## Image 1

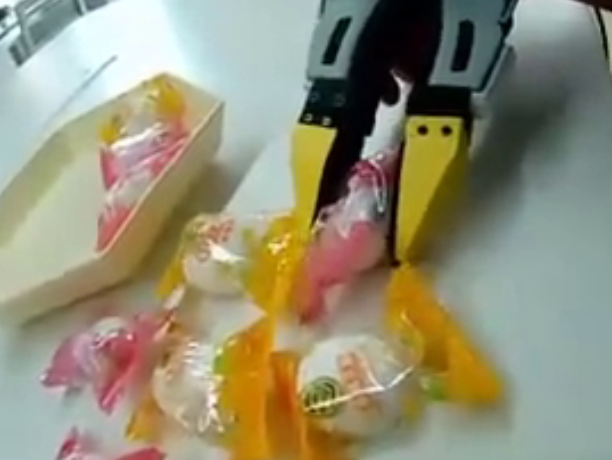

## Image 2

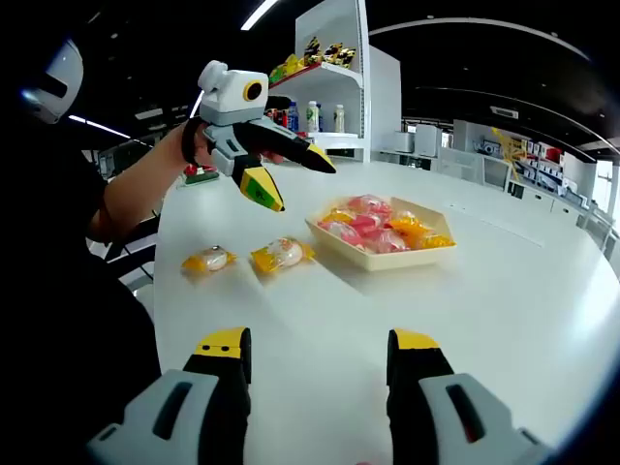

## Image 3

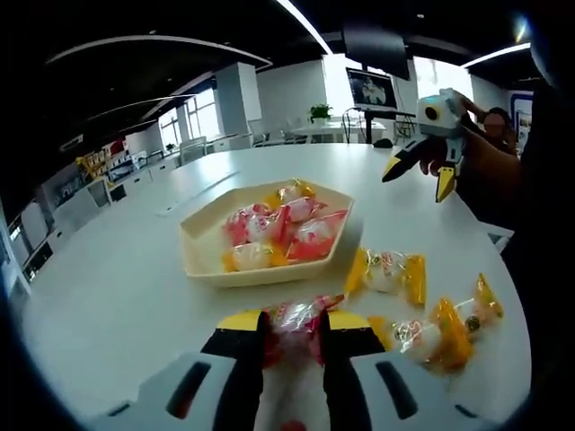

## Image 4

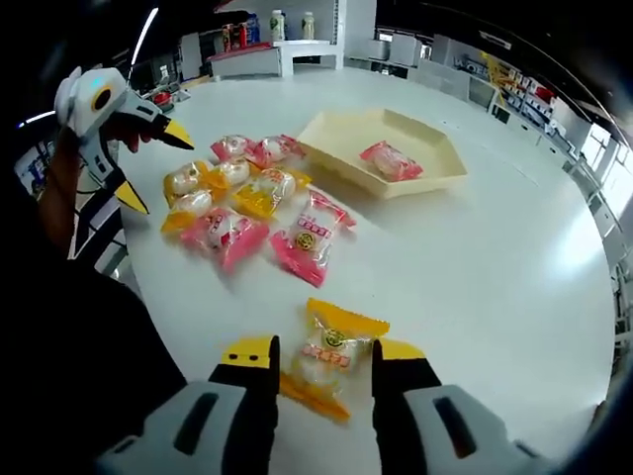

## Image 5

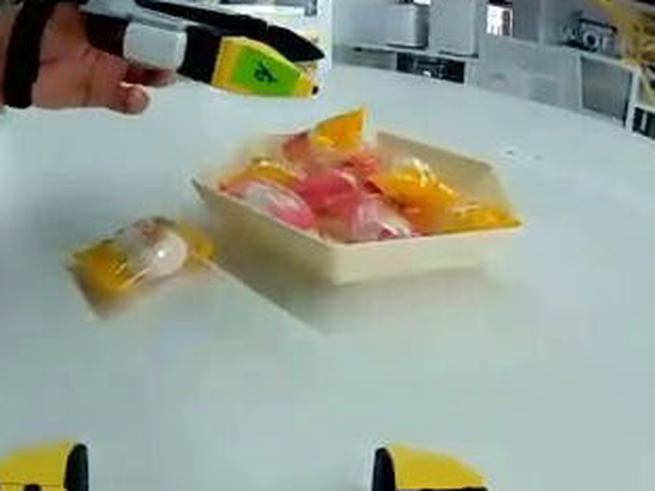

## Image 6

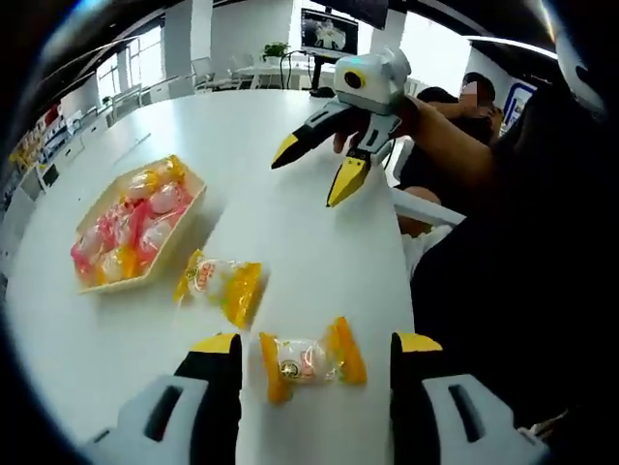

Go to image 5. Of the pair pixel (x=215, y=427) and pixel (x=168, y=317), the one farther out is pixel (x=168, y=317).
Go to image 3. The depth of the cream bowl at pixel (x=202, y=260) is 7 inches.
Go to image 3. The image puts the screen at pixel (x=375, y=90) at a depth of 32 inches.
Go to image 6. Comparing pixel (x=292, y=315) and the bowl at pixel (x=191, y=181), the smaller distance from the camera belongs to pixel (x=292, y=315).
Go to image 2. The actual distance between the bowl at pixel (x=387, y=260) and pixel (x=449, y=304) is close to 3 inches.
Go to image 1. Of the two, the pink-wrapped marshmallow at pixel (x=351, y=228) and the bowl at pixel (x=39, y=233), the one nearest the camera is the pink-wrapped marshmallow.
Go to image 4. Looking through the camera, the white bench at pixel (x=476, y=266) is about 6 inches away.
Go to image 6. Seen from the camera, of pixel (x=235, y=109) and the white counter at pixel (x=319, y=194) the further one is pixel (x=235, y=109).
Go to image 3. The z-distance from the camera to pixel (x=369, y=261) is 5 inches.
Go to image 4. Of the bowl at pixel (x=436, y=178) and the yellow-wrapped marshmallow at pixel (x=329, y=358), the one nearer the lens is the yellow-wrapped marshmallow.
